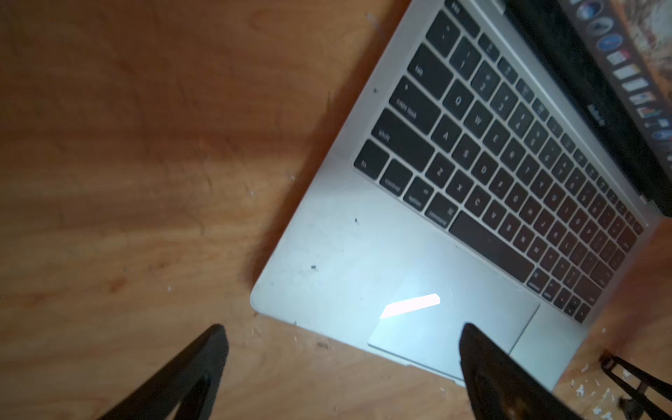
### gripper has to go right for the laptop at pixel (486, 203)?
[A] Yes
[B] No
[A]

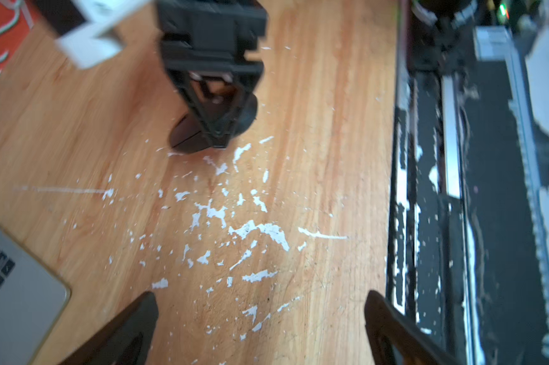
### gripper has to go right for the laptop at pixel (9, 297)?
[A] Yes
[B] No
[B]

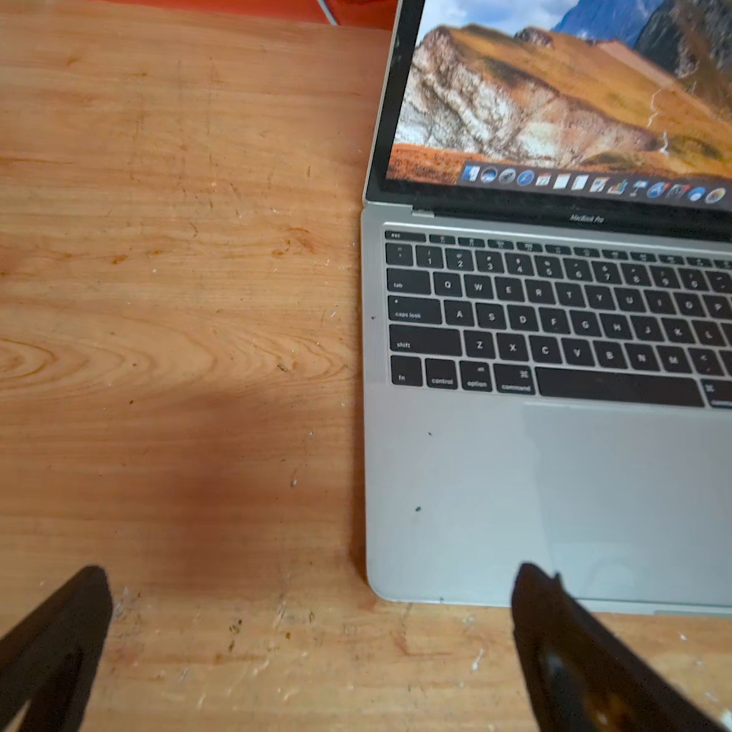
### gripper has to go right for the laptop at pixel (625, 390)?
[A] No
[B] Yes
[B]

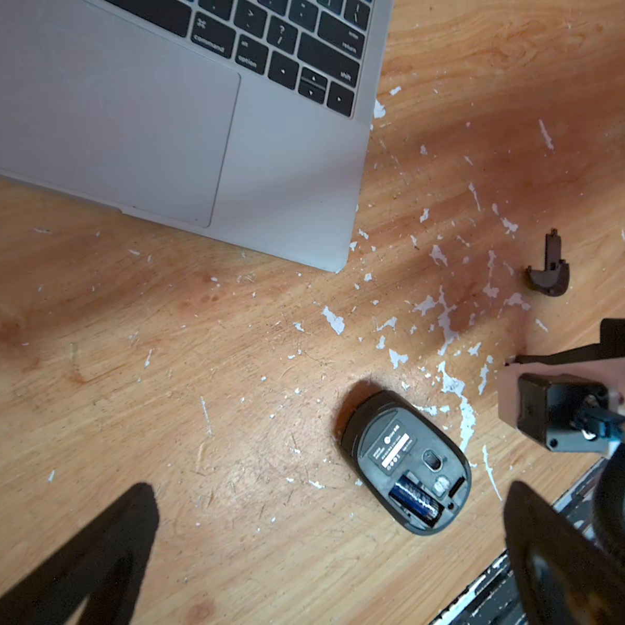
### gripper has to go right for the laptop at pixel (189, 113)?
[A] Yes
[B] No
[B]

